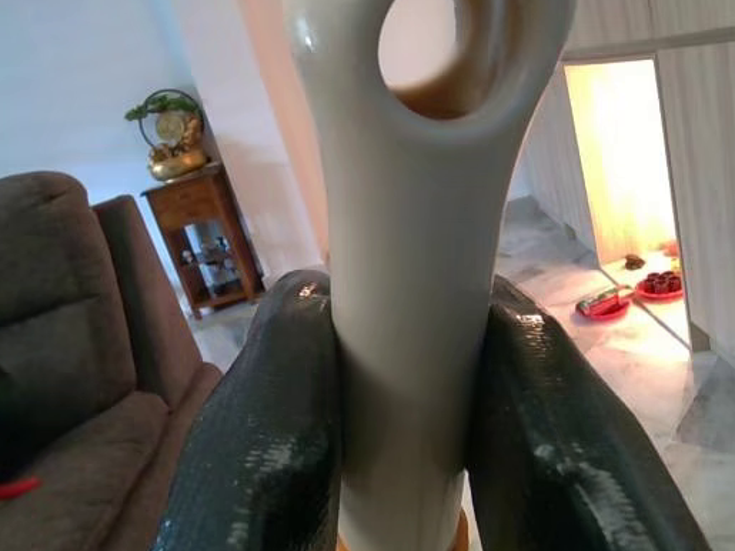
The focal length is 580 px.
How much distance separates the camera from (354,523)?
0.290 ft

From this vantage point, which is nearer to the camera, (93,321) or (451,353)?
(451,353)

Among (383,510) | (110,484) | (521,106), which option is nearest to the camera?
(521,106)

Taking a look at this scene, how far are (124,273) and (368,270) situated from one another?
1008 millimetres

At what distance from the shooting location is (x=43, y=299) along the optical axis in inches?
34.14

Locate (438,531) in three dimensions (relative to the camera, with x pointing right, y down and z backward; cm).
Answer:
(1.1, 4.0, -9.1)

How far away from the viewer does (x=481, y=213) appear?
0.211 ft

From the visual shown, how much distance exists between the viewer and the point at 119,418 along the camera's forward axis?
88.9 centimetres

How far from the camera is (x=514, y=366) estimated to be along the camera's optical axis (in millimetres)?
71

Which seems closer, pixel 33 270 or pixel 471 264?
pixel 471 264

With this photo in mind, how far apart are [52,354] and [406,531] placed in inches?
36.07

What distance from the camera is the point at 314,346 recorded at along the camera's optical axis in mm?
69

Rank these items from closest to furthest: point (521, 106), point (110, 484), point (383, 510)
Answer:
point (521, 106) → point (383, 510) → point (110, 484)

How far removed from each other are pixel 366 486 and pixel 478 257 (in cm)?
3.8

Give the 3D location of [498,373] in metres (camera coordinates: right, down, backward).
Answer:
(0.016, 0.012, -0.073)

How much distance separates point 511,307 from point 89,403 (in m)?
0.949

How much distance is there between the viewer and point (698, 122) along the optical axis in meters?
1.158

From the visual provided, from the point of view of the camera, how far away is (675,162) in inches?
51.22

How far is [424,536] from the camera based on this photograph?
3.54 inches

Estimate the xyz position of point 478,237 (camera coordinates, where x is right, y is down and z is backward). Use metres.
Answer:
(0.013, -0.004, -0.066)

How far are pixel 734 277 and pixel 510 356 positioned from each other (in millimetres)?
1347
